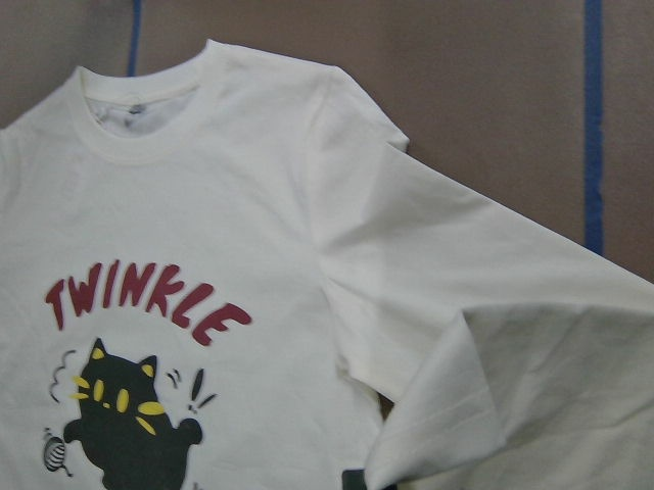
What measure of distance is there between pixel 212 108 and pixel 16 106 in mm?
276

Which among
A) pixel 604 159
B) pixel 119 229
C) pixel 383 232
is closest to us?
pixel 604 159

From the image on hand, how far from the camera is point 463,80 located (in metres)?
0.332

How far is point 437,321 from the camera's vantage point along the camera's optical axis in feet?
1.043

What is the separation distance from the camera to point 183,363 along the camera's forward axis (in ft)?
1.296

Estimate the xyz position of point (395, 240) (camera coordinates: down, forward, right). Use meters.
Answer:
(-0.002, 0.337, 0.048)

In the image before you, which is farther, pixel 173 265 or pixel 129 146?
pixel 129 146

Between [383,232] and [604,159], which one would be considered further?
[383,232]

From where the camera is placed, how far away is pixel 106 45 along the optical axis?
0.484 m

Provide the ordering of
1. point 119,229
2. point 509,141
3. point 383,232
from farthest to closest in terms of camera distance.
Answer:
point 119,229
point 383,232
point 509,141

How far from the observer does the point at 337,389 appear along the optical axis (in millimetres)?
340

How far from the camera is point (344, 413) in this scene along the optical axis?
0.335 m

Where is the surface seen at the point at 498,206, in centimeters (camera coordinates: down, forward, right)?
(-2.4, 31.2, 11.2)

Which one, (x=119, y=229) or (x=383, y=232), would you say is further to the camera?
(x=119, y=229)

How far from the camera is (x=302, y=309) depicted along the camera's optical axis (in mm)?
360

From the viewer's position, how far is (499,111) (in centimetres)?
31.9

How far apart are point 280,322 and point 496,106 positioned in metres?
0.220

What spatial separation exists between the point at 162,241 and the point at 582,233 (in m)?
0.332

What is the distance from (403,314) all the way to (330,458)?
0.377ft

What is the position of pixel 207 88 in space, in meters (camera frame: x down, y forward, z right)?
(-0.140, 0.424, -0.108)

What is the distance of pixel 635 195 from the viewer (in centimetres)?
28.1

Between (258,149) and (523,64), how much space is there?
209 mm
